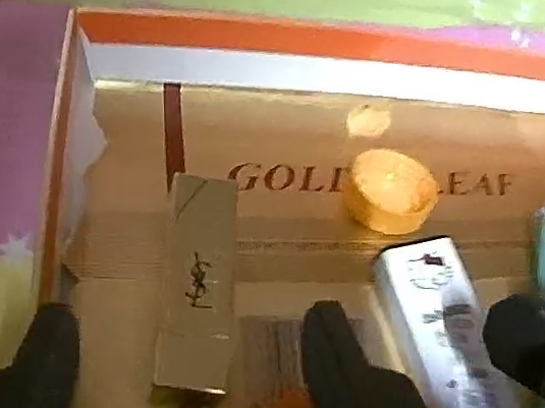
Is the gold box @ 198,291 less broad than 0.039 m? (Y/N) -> Y.
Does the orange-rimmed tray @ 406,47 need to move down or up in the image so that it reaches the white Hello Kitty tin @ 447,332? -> down
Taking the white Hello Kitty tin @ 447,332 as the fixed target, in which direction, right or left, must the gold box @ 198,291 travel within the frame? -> right
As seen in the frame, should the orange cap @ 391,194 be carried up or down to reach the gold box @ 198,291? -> down
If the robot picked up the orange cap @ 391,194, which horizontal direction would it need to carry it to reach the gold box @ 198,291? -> left
